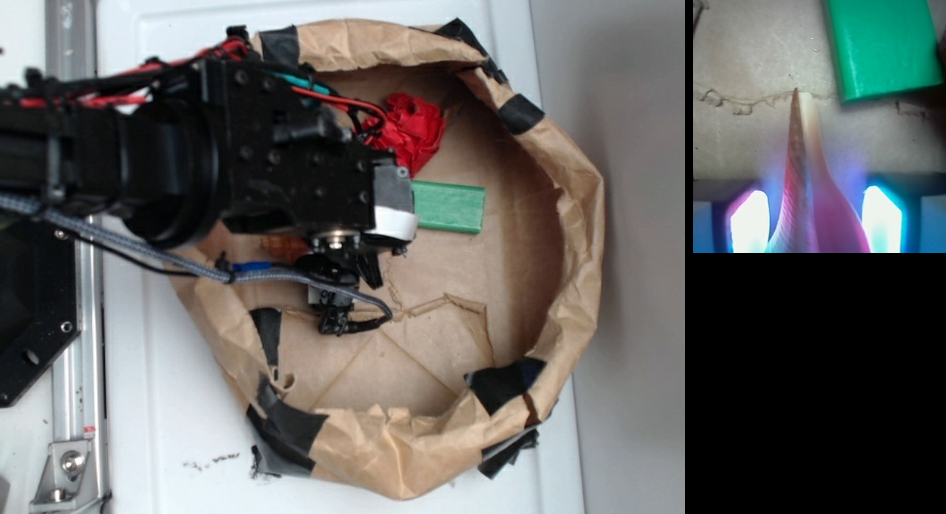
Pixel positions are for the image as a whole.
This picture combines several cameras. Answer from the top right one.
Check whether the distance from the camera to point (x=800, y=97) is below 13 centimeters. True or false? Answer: True.
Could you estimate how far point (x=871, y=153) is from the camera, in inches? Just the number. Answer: 2.5
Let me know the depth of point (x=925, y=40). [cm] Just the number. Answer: 5.3
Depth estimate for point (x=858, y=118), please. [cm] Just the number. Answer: 6.3
